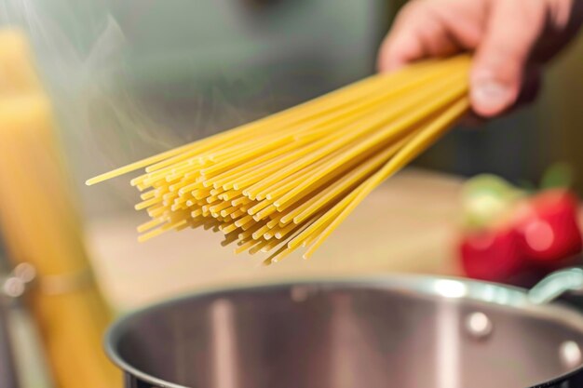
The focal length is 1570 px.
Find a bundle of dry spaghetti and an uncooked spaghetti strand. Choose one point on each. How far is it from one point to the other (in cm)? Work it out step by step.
Bundle of dry spaghetti: pixel (302, 162), depth ≈ 73.5 cm
Uncooked spaghetti strand: pixel (399, 163), depth ≈ 79.7 cm
Difference across the image ≈ 5.0 cm
Depth difference = 79.7 - 73.5 = 6.2 cm
Straight-line distance = √(difference across the image² + depth difference²) = √(5.0² + 6.2²) = 8.0 cm
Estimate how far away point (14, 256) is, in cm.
103.7
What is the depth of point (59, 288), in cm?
103.5
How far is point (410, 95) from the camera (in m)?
0.87
